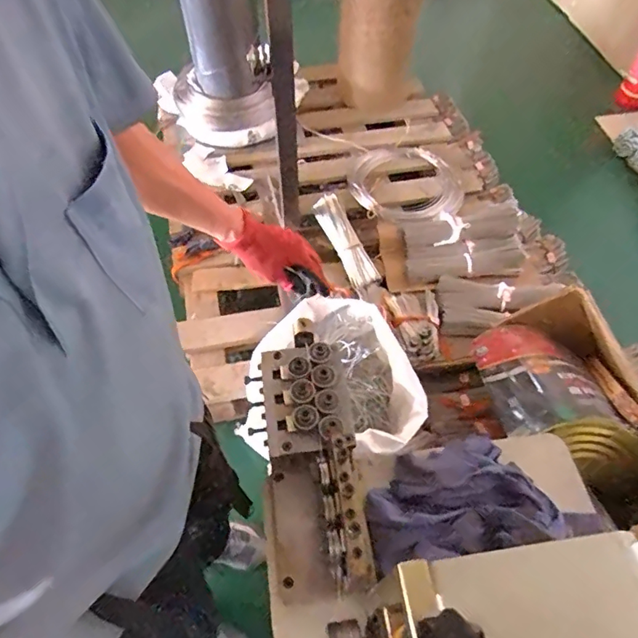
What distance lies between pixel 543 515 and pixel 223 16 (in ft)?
5.443

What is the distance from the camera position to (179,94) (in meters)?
1.685

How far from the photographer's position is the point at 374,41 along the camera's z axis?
6.196 feet

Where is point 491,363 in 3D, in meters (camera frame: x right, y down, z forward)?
(0.400, 0.104, 1.128)

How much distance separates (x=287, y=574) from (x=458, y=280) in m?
0.966

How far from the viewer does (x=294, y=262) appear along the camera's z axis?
68.5cm

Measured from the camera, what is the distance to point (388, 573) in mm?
571

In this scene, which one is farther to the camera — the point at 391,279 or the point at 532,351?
the point at 391,279

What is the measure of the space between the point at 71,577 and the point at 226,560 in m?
0.862

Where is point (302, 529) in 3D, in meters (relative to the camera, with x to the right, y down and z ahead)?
(-0.022, 0.278, 0.639)

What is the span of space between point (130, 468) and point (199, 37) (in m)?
1.625

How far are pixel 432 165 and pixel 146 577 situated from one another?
5.209 ft

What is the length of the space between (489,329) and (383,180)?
73.2 cm

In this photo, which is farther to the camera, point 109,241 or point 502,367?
point 502,367

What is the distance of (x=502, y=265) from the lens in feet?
4.536

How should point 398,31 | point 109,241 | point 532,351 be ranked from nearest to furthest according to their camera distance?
point 109,241, point 532,351, point 398,31

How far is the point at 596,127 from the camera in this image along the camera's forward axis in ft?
6.623

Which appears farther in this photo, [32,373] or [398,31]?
[398,31]

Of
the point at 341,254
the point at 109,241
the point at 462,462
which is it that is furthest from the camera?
the point at 341,254

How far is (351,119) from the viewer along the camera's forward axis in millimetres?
1931

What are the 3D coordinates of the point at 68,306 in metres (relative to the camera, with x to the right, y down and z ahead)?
(-0.132, -0.006, 0.256)

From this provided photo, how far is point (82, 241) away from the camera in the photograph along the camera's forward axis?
10.97 inches

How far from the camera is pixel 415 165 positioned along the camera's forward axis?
5.704 feet
